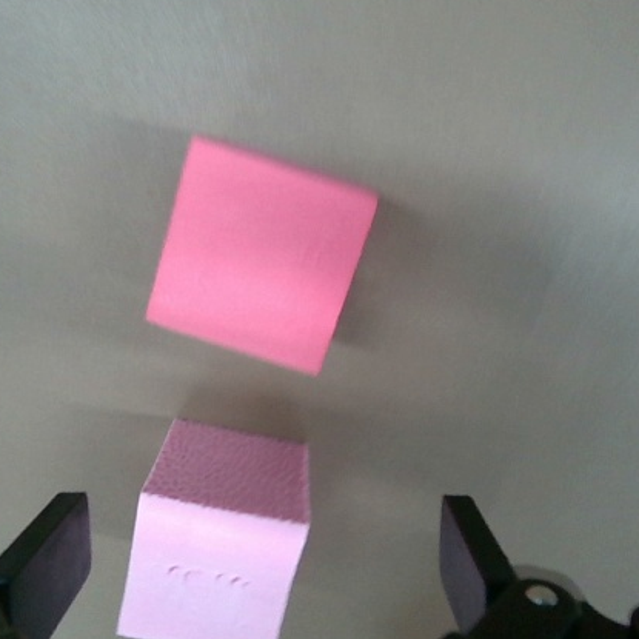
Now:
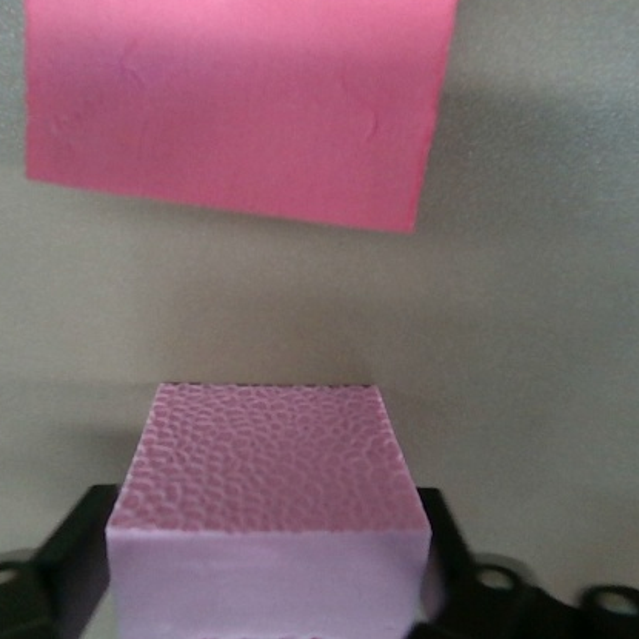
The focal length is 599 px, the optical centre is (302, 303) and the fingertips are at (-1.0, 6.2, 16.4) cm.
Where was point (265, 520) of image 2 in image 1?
[223, 504]
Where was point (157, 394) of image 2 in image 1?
[172, 424]
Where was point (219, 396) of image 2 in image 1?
[209, 433]
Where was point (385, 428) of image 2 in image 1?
[303, 470]
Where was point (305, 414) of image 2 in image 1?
[259, 453]
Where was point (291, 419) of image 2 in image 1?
[250, 454]
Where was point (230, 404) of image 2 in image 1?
[215, 439]
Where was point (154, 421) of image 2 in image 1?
[169, 441]
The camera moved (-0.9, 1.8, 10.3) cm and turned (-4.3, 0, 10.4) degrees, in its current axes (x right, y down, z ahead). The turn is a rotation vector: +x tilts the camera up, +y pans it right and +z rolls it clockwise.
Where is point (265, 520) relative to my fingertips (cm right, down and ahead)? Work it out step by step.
Same point in image 1: (223, 504)
Lens distortion: small
Without the rotation = (223, 504) rotated by (4.3, 0, -10.4) degrees = (258, 466)
Shift in y = 466 - 520 = -54 px
Pixels from centre = 466 - 303 = 163 px
Depth = (focal length * move down - pixels from centre * move ahead) / shift = (599 * 1.8 - 163 * 10.3) / (-54) = (1078.2 - 1678.9) / (-54) = -600.7 / (-54) = 11.1 cm
Right of the camera = (x - centre x) * depth / focal length = (265 - 302) * 11.1 / 599 = -0.7 cm
Down from the camera = (y - centre y) * depth / focal length = (520 - 303) * 11.1 / 599 = 4.0 cm
From the fingertips = (right, down, depth) - fingertips = (-0.7, 4.0, 11.1) - (-1.0, 6.2, 16.4) = (0.3, -2.2, -5.3) cm
Is that point where the fingertips would close? no
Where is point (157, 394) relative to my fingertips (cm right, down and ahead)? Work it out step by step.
Same point in image 1: (172, 424)
Lens distortion: small
Without the rotation = (172, 424) rotated by (4.3, 0, -10.4) degrees = (193, 399)
Shift in x = 193 - 157 = 36 px
Pixels from centre = 193 - 302 = -109 px
Depth = (focal length * move right - pixels from centre * move ahead) / shift = (599 * (-0.9) - (-109) * 10.3) / 36 = (-539.1 - (-1122.7)) / 36 = 583.6 / 36 = 16.2 cm
Right of the camera = (x - centre x) * depth / focal length = (157 - 302) * 16.2 / 599 = -3.9 cm
Down from the camera = (y - centre y) * depth / focal length = (394 - 303) * 16.2 / 599 = 2.5 cm
From the fingertips = (right, down, depth) - fingertips = (-3.9, 2.5, 16.2) - (-1.0, 6.2, 16.4) = (-2.9, -3.7, -0.2) cm
Is that point where the fingertips would close? no
